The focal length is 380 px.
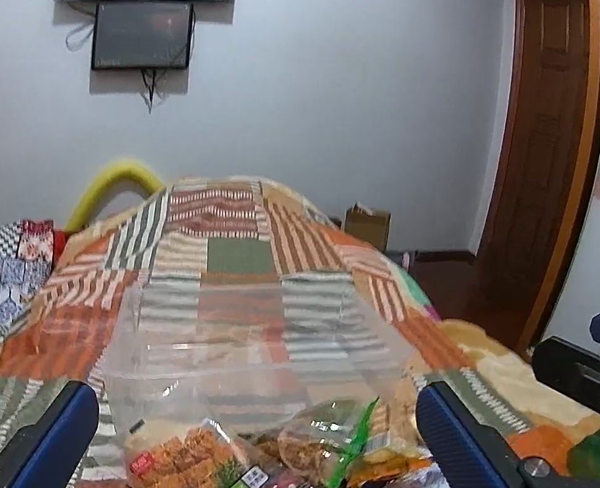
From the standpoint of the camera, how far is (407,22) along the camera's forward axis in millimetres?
1733

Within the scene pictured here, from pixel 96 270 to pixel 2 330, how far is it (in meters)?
0.323

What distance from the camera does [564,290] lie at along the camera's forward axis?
122.3cm

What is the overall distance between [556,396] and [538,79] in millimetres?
2158

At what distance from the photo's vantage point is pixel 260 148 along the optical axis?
172.2 centimetres

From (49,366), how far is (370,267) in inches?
21.00

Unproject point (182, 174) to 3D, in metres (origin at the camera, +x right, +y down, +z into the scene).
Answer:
(-0.517, -0.317, 1.630)

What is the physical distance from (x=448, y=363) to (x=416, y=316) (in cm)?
20.5

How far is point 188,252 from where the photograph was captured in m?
0.613

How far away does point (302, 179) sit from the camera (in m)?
1.863

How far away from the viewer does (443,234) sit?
2.382 metres

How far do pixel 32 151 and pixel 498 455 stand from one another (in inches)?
69.83

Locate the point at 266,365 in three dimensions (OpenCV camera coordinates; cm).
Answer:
(-3.4, 13.1, 39.9)

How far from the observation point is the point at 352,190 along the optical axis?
1.993 meters

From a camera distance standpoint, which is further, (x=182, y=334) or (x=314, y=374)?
(x=182, y=334)

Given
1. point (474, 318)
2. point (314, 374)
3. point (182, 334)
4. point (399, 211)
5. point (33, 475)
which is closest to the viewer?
point (33, 475)

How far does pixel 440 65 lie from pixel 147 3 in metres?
1.540

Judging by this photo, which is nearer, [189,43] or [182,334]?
[182,334]

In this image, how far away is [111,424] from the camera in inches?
10.97

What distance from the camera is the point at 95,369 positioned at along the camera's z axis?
336mm

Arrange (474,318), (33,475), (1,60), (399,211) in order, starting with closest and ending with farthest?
(33,475) → (1,60) → (474,318) → (399,211)

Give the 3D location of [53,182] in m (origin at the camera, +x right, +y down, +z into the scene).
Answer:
(-1.059, -0.289, 1.402)
